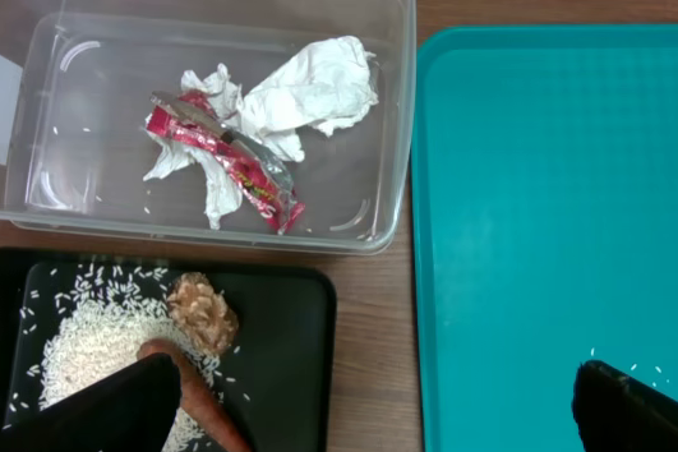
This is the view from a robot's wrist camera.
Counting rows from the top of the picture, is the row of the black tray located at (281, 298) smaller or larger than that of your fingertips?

smaller

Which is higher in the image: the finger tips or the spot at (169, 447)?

the finger tips

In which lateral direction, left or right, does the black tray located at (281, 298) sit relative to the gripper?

left

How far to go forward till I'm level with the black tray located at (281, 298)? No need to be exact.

8in

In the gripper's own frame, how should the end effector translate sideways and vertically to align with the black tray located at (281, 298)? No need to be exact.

left: 3in, down: 5in

